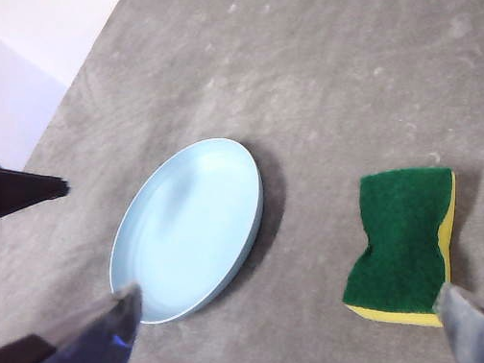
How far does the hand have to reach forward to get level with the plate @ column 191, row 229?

30.4 centimetres

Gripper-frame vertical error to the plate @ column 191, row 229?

10.9 centimetres down

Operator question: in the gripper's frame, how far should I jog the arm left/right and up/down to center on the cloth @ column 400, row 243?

7.0 centimetres right and 4.8 centimetres down

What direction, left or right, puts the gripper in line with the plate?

Left

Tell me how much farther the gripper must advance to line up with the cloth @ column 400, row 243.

13.8 centimetres

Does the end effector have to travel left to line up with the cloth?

No

